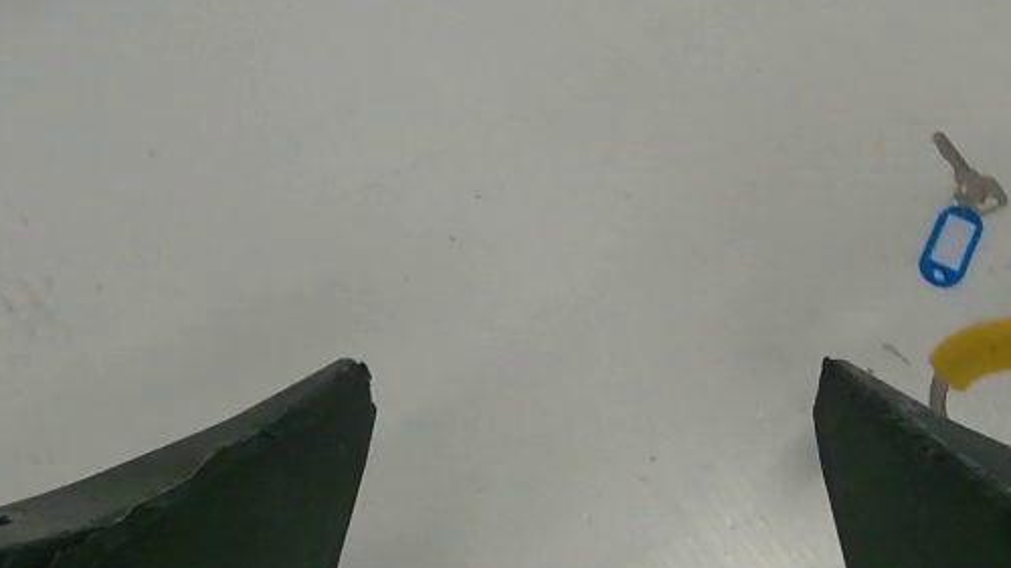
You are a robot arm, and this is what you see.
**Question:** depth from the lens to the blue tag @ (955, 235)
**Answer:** Roughly 39.9 cm.

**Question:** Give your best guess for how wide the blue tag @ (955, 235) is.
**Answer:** Roughly 2.4 cm.

